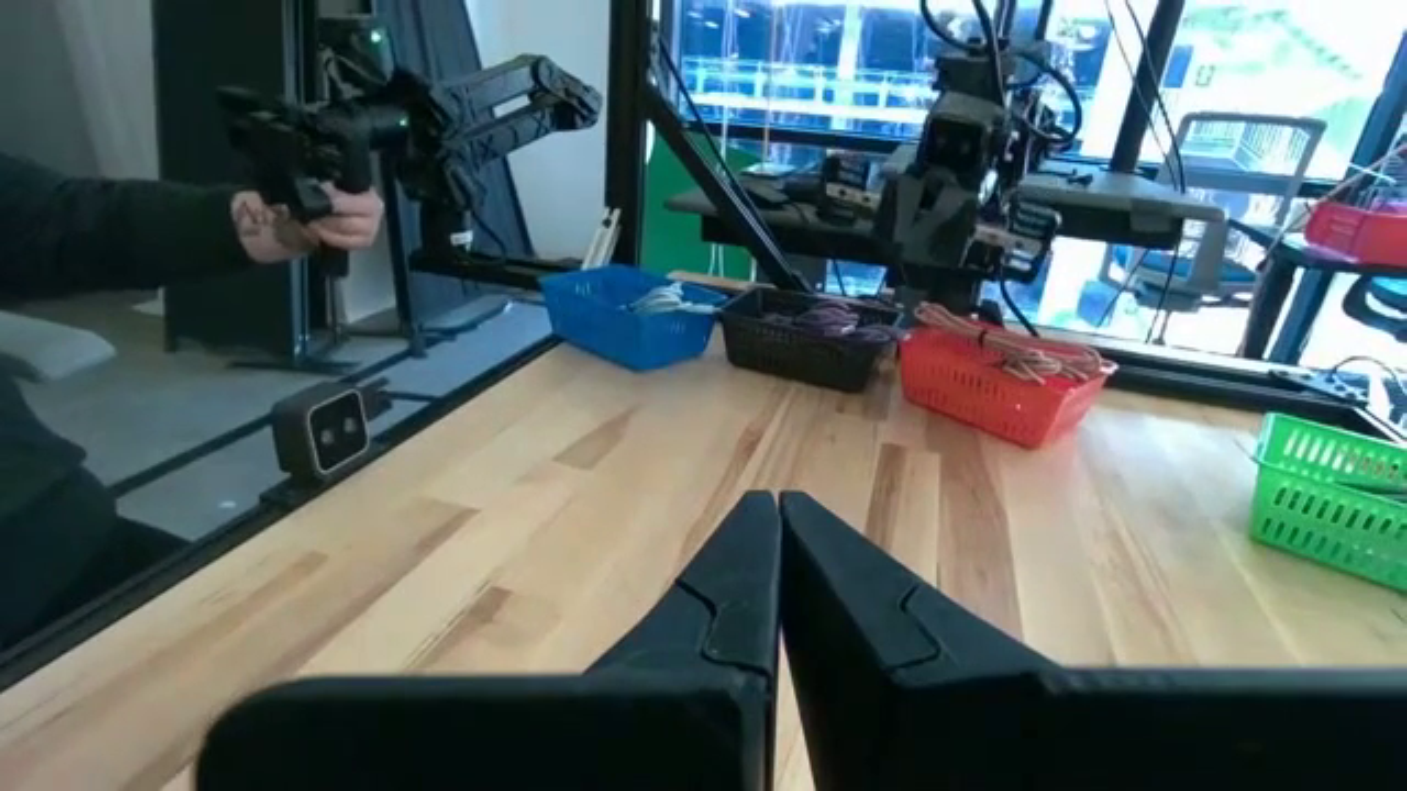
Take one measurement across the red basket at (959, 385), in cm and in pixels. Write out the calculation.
Physical span ≈ 14.7 cm
Opposite edges: (903, 371), (1086, 409)
Span in pixels = √((1086 − 903)² + (409 − 371)²) = 187 px
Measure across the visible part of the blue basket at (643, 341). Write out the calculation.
Physical span ≈ 16.8 cm
Opposite edges: (543, 291), (709, 342)
Span in pixels = √((709 − 543)² + (342 − 291)²) = 174 px
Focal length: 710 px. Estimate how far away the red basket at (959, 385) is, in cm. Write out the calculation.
Depth = focal length × physical span ÷ span in pixels = 710 × 14.7 ÷ 187 = 55.8 cm
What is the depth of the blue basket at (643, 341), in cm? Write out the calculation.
Depth = focal length × physical span ÷ span in pixels = 710 × 16.8 ÷ 174 = 68.6 cm
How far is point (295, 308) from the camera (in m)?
2.498
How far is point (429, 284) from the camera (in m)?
2.986
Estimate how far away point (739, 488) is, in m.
0.476
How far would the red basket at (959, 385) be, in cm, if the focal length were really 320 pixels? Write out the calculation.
Depth = focal length × physical span ÷ span in pixels = 320 × 14.7 ÷ 187 = 25.2 cm
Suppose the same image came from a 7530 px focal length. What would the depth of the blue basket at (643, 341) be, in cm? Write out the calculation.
Depth = focal length × physical span ÷ span in pixels = 7530 × 16.8 ÷ 174 = 727.0 cm
